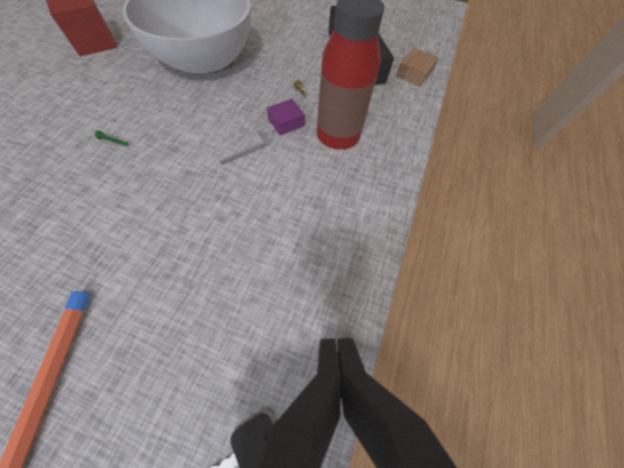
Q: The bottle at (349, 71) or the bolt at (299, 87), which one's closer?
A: the bottle
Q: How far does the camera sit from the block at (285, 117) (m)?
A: about 0.246 m
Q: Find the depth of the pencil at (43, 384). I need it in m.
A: about 0.150 m
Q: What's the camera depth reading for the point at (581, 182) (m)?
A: about 1.260 m
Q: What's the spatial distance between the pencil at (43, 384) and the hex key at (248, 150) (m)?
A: about 0.203 m
